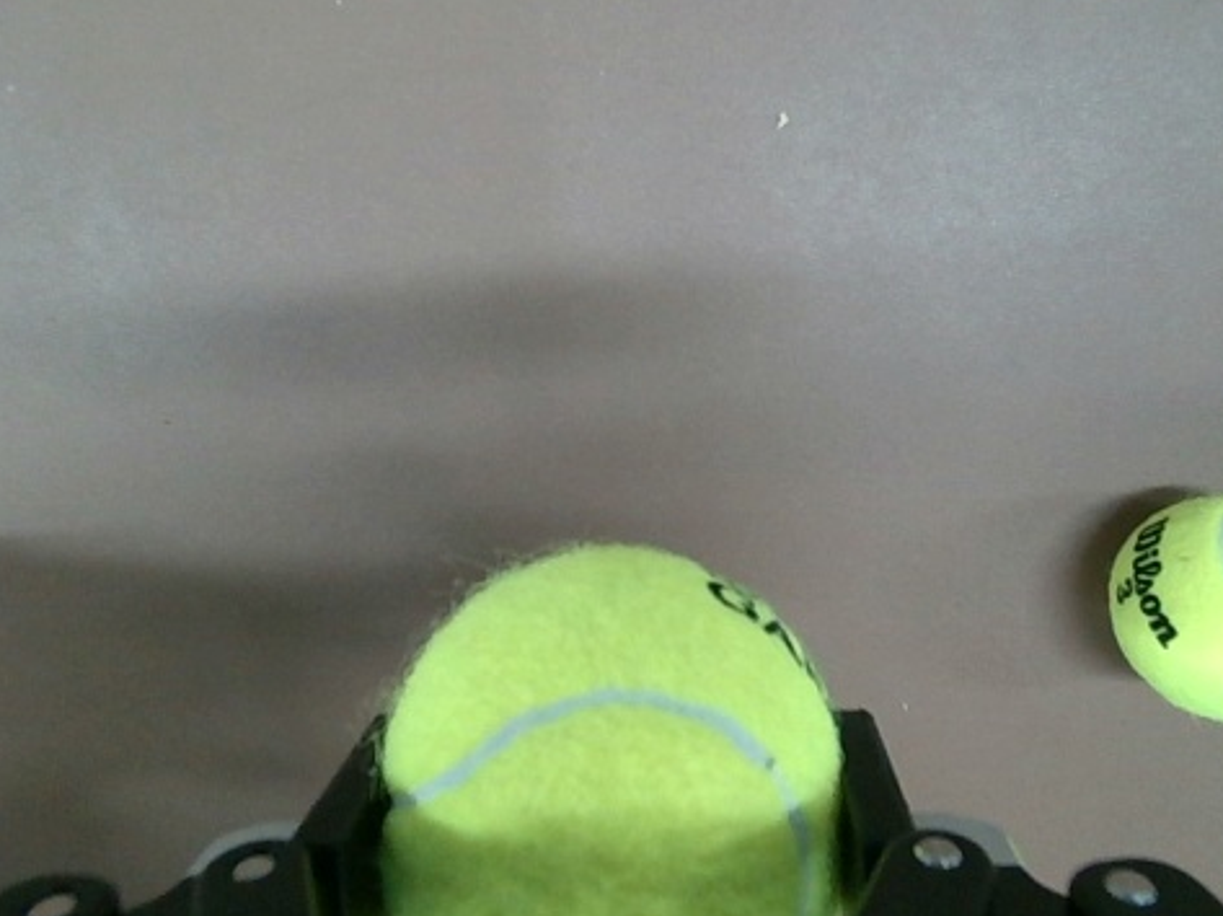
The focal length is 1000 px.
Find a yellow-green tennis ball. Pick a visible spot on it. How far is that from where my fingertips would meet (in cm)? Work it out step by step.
Where the fingertips would meet: pixel (622, 754), depth ≈ 16.4 cm
Yellow-green tennis ball: pixel (616, 759), depth ≈ 11.4 cm
Forward = object depth − fingertip depth = 11.4 − 16.4 = -5.0 cm
Right of the fingertips ≈ 0.3 cm
Down from the fingertips ≈ -1.8 cm
Distance = √(forward² + right² + down²) = √((-5.0)² + 0.3² + (-1.8)²) = 5.3 cm
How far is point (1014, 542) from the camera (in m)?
0.343
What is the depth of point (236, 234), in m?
0.339
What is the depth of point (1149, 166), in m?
0.322
